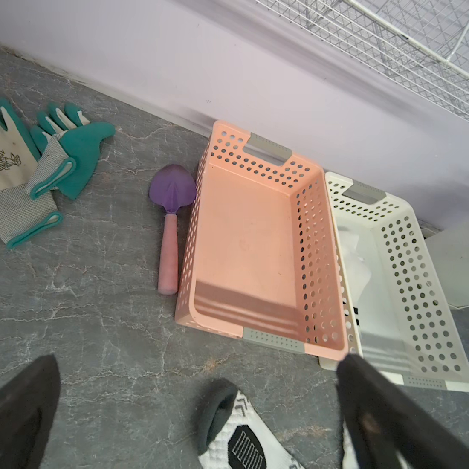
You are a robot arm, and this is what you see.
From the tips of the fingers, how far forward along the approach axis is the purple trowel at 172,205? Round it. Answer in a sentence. Projected onto the approach axis, the distance from the fingertips to the purple trowel at 172,205 comes to 12 in.
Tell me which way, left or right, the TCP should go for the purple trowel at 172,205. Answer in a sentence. With respect to the fingers, the purple trowel at 172,205 is located on the left.
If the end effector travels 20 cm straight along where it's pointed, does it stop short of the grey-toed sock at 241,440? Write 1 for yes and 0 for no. 0
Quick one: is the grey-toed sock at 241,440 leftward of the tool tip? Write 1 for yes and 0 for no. 0
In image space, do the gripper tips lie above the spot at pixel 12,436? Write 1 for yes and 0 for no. 1.
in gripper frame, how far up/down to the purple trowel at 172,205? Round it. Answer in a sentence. For the arm to point straight at the purple trowel at 172,205, its up/down shift in the tool frame is 4 in down.
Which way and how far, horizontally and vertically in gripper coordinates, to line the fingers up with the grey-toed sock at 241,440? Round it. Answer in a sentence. The alignment correction needed for the grey-toed sock at 241,440 in the gripper's own frame is 2 in right and 11 in down.
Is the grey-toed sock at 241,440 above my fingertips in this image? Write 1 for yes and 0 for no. 0.
